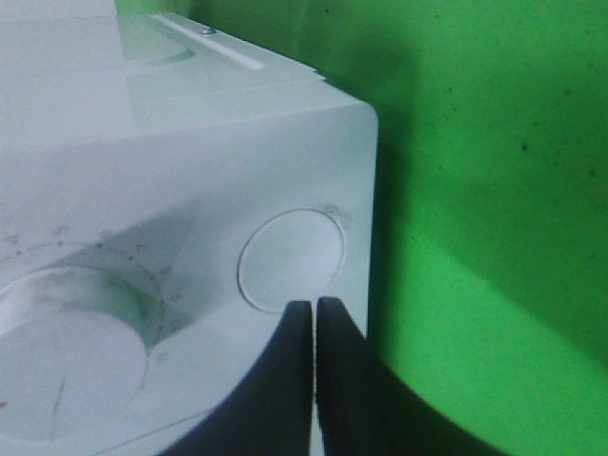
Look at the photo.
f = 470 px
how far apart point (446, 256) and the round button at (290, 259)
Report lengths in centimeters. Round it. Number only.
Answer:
5
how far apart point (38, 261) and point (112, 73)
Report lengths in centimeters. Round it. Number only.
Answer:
7
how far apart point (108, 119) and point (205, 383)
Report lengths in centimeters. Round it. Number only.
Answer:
8
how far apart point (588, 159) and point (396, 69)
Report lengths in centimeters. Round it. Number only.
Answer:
7
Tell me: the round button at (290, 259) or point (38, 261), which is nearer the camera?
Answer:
point (38, 261)
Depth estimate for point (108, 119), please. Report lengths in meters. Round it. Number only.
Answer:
0.12
